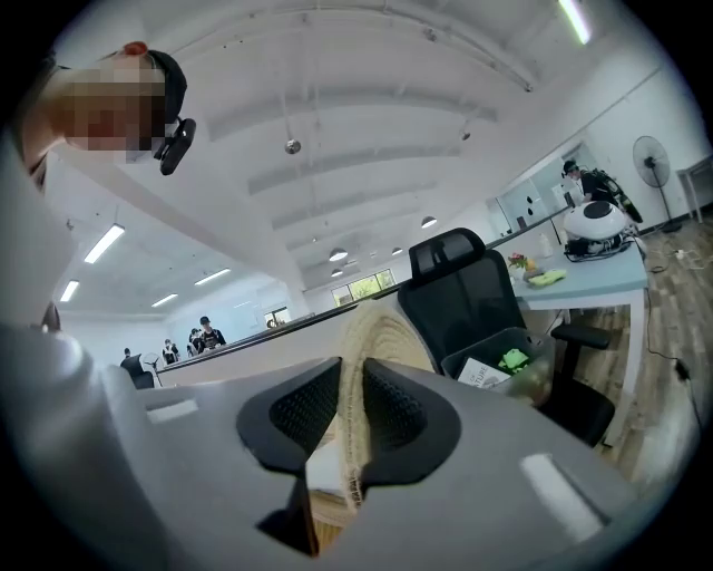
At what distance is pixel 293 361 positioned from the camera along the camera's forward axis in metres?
0.68

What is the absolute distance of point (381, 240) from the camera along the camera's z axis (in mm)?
7311

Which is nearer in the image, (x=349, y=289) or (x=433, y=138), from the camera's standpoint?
(x=433, y=138)

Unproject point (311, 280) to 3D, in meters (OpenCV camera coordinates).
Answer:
(-1.860, 0.013, 7.004)

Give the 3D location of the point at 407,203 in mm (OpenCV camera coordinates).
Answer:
(2036, -3008, 6136)

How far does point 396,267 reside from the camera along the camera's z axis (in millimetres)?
7394

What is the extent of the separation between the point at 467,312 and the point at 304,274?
22.538 feet

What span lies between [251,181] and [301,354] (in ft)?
11.64

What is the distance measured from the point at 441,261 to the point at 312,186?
388.8 cm

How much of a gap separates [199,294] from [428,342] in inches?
285.78

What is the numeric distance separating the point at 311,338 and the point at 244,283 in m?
5.99

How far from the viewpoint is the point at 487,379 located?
456mm

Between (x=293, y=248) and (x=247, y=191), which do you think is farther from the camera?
(x=293, y=248)

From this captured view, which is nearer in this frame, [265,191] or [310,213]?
[265,191]

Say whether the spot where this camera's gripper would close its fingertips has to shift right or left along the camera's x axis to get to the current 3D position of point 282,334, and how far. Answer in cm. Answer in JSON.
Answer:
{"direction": "left", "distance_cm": 31.6}

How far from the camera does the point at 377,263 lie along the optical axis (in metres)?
7.29

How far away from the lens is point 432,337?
644mm

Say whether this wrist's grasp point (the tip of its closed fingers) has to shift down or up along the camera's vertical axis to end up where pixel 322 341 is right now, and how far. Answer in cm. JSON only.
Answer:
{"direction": "down", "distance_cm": 21.7}

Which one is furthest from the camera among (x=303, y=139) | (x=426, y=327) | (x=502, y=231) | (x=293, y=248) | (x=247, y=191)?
(x=293, y=248)

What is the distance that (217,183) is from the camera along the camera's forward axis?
1.81 metres

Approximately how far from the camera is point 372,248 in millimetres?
7281

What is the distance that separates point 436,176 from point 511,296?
6033 millimetres

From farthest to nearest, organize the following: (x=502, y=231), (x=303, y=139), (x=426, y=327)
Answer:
(x=502, y=231) → (x=303, y=139) → (x=426, y=327)

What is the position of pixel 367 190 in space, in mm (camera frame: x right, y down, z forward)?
(345, -2638, 4594)

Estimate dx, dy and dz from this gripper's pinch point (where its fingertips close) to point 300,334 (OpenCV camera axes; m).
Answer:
(-0.234, 0.183, 0.594)

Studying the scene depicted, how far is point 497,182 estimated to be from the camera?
3496mm

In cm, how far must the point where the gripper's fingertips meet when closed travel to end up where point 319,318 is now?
65.7
